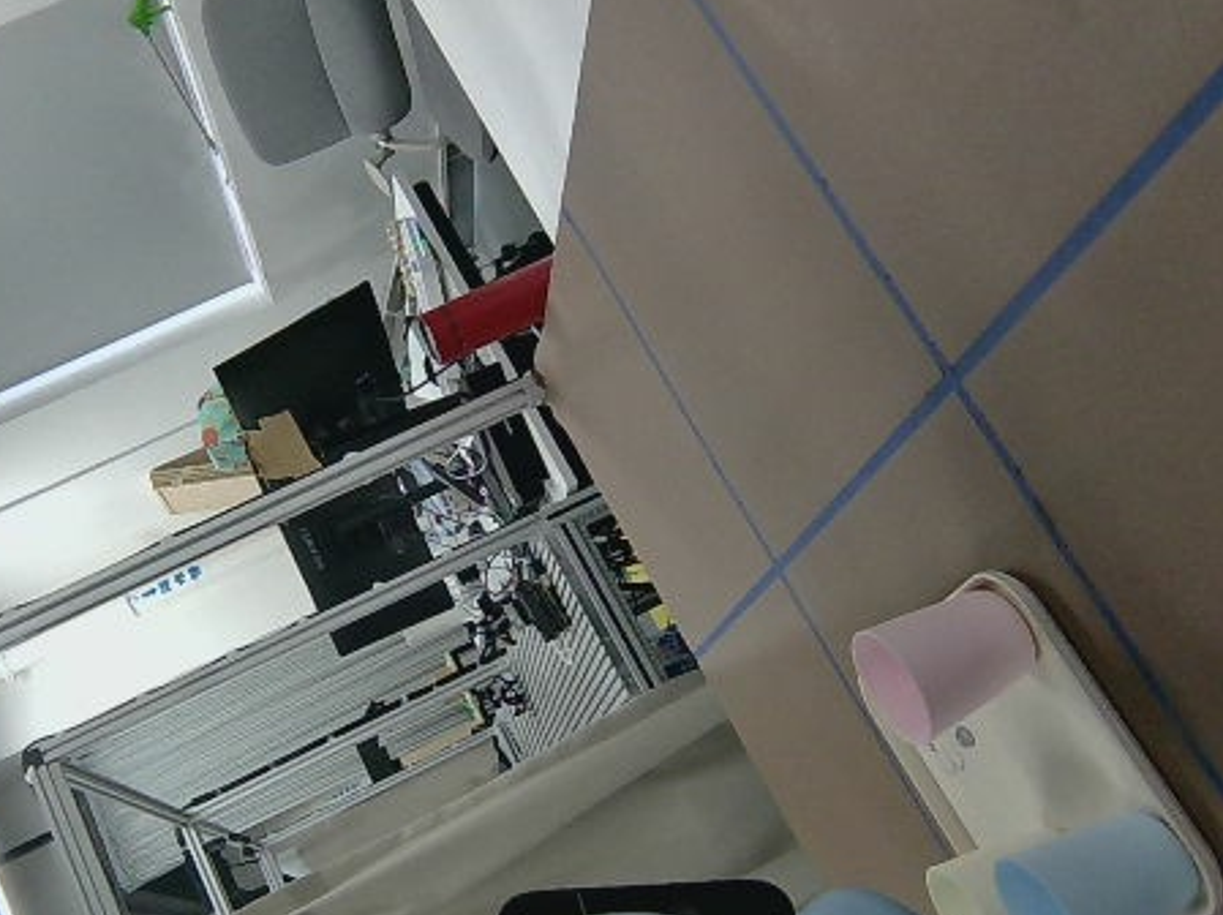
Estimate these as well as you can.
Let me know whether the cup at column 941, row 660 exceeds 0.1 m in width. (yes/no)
No
